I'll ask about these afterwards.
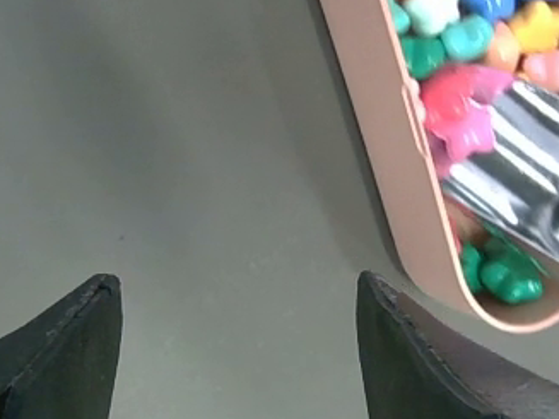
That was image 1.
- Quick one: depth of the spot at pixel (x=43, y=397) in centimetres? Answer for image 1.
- Around 9.0 centimetres.
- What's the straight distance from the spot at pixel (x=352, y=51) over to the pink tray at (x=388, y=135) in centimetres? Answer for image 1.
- They're about 3.3 centimetres apart.
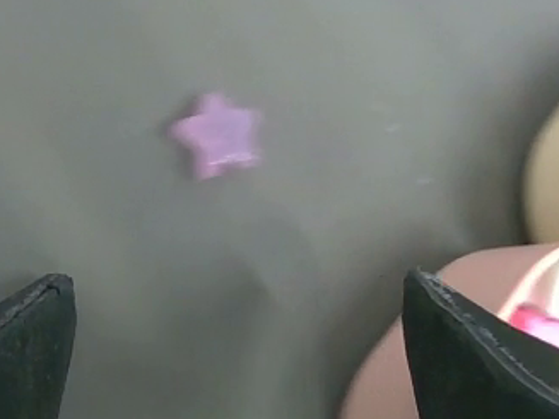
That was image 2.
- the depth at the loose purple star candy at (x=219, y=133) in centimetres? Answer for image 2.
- Somewhere near 17.0 centimetres.
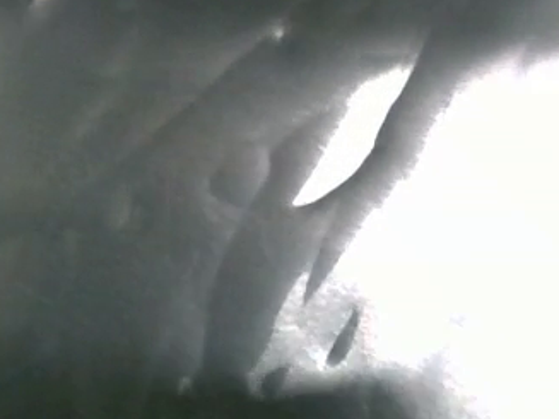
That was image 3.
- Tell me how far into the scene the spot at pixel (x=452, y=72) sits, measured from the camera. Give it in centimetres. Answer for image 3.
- Somewhere near 6.3 centimetres.
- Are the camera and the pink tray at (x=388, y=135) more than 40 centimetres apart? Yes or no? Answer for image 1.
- no
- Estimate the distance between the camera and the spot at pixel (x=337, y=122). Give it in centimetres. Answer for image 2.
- The camera is 18.9 centimetres from the spot at pixel (x=337, y=122).
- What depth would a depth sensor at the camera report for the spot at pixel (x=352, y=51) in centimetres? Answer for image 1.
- Around 24.0 centimetres.
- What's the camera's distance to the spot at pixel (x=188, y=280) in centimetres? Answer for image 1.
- Somewhere near 24.2 centimetres.
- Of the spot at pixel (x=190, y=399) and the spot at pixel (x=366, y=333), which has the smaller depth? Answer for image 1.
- The spot at pixel (x=366, y=333) is nearer the lens.
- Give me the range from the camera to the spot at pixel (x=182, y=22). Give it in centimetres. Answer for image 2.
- It's 16.9 centimetres away.
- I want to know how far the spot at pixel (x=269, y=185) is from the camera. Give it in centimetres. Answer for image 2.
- Roughly 17.7 centimetres from the viewpoint.
